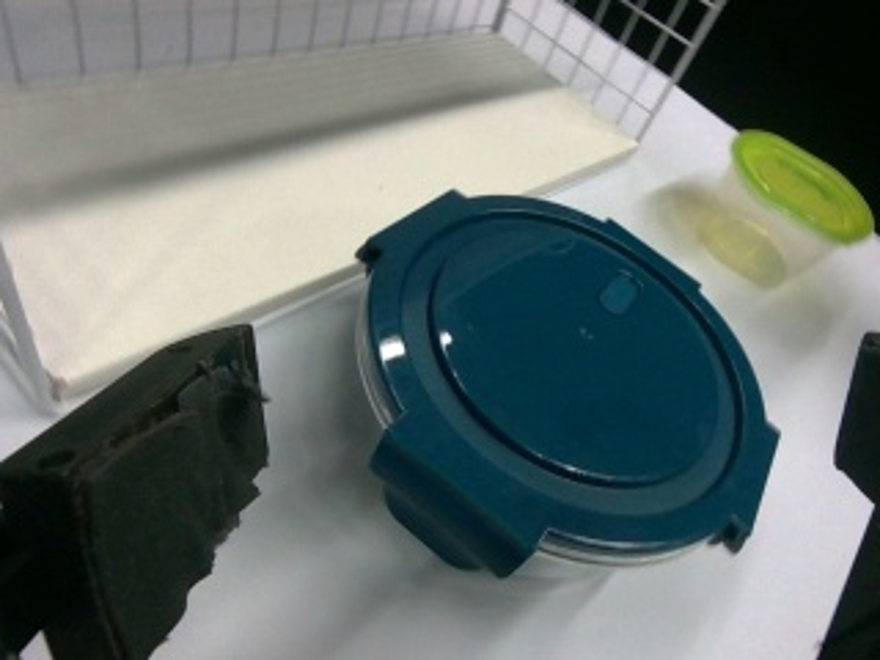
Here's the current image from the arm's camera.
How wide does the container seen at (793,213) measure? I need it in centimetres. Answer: 7.8 centimetres
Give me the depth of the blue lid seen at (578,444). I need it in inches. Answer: 6.9 inches
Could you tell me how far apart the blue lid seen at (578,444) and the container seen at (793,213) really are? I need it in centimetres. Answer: 25.3 centimetres
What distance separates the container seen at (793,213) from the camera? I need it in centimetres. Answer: 35.0 centimetres
